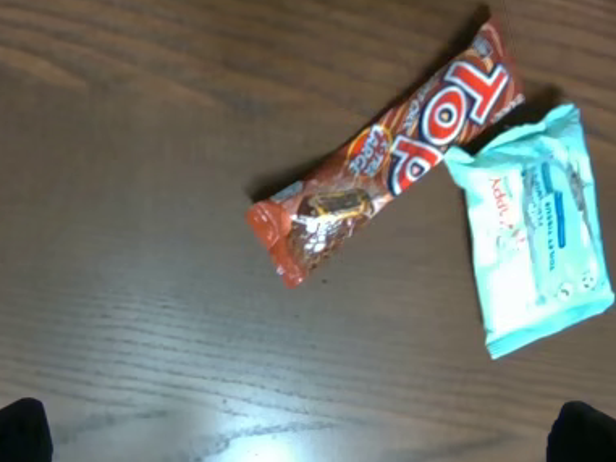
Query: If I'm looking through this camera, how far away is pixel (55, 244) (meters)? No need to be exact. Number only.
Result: 0.29
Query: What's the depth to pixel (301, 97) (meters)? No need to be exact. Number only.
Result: 0.30
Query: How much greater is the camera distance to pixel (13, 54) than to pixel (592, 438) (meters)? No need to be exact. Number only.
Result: 0.20
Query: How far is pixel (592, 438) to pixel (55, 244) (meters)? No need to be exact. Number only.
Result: 0.28
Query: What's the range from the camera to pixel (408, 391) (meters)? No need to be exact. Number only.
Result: 0.33
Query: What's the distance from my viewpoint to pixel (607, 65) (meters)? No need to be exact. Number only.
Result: 0.32
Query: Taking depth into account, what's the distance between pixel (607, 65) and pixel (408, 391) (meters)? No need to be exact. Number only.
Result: 0.23
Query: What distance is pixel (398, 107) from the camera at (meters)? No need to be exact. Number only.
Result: 0.30
